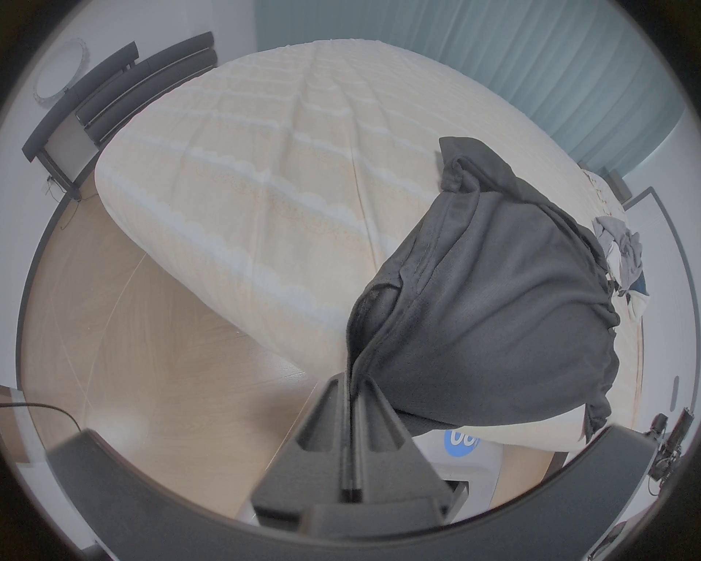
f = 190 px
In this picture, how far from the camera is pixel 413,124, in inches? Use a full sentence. From the lens, pixel 413,124 is about 8.6 inches away.
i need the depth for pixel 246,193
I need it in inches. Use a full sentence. The depth of pixel 246,193 is 5.7 inches.
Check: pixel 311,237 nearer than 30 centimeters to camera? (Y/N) Y.
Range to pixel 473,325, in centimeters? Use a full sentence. Pixel 473,325 is at a depth of 13.3 centimeters.
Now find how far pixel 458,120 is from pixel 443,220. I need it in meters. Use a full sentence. The actual distance between pixel 443,220 and pixel 458,120 is close to 0.298 meters.
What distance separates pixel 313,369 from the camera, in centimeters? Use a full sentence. Seen from the camera, pixel 313,369 lies at a depth of 13.1 centimeters.
